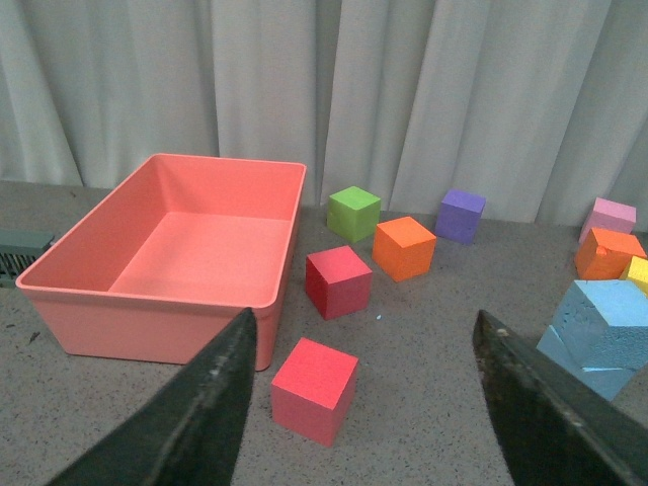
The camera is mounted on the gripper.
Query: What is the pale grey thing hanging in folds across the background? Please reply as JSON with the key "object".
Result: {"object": "curtain"}
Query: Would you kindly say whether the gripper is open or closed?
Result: The gripper is open, with its two dark fingers spread apart.
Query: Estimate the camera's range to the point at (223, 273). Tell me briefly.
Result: About 551 millimetres from the camera.
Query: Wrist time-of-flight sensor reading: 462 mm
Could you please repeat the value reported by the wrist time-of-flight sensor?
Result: The wrist time-of-flight sensor reports 462 mm.
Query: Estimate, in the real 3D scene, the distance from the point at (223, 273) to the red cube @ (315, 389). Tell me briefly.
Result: Just about 261 millimetres.
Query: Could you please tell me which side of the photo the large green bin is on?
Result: The large bin is on the left side, but it is salmon pink rather than green.
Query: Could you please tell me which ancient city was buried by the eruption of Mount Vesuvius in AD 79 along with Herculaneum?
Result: Pompeii was buried along with Herculaneum in that eruption.
